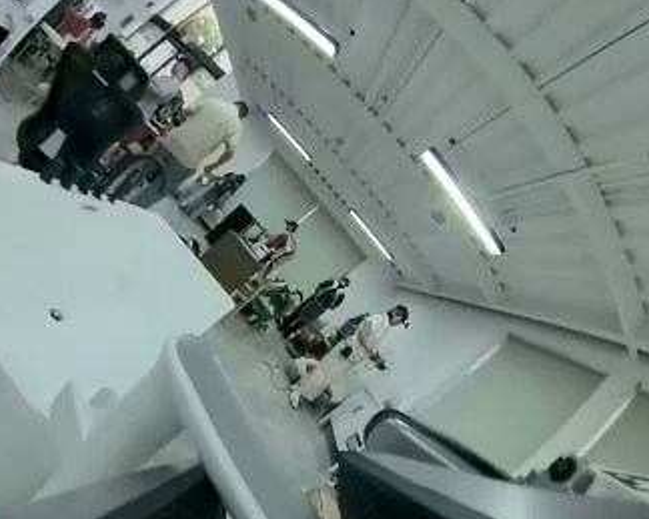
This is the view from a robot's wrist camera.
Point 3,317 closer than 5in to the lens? Nope.
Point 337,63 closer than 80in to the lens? Nope.
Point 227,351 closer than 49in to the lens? Nope.
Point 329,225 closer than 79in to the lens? Nope.
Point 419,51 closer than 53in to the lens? Nope.
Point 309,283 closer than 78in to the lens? Nope.
